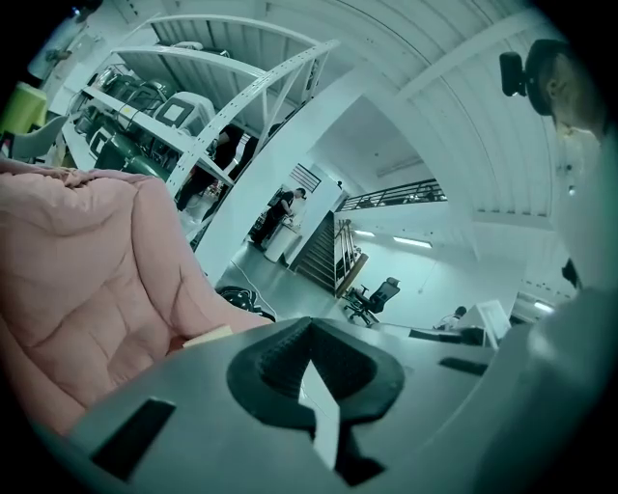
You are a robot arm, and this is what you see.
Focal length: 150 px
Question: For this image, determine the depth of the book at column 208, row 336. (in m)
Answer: about 0.38 metres

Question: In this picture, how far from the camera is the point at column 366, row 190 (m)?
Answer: about 6.42 metres

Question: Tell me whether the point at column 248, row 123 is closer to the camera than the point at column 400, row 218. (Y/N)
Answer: Y

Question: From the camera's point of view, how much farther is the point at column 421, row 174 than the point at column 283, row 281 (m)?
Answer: about 1.60 metres

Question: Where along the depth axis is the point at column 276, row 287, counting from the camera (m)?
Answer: about 2.14 metres

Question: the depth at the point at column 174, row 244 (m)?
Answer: about 0.36 metres

